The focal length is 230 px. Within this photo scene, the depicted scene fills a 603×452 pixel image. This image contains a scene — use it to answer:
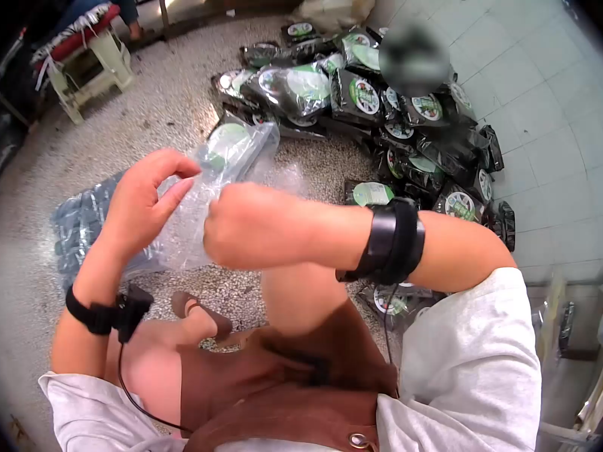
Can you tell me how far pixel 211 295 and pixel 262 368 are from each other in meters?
0.484

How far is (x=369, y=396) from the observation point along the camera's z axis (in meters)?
0.209

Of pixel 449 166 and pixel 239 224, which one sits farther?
pixel 449 166

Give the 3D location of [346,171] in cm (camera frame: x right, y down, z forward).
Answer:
(18.3, -22.6, 92.2)

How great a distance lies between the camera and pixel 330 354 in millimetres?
329

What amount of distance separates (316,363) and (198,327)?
1.177ft

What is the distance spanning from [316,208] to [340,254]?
0.043 meters

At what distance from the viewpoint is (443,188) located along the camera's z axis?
2.584 ft

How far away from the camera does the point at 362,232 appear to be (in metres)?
0.188

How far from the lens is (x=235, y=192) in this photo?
0.195 metres

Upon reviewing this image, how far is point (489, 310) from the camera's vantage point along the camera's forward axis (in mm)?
144

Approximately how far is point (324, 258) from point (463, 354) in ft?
0.505

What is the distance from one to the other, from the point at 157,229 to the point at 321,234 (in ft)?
0.500

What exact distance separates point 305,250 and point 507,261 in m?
0.212

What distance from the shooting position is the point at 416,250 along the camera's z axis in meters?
0.182

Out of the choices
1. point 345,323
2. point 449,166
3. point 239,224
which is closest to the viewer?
point 239,224

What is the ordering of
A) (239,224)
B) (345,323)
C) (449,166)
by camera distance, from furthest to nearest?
(449,166)
(345,323)
(239,224)

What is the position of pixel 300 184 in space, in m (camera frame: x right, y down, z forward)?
(-0.002, -0.153, 0.856)

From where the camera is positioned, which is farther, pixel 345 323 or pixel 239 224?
pixel 345 323

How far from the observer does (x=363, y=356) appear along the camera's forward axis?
1.105 ft

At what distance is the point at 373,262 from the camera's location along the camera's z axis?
192mm

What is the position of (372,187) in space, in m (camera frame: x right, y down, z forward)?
(0.258, -0.144, 0.815)
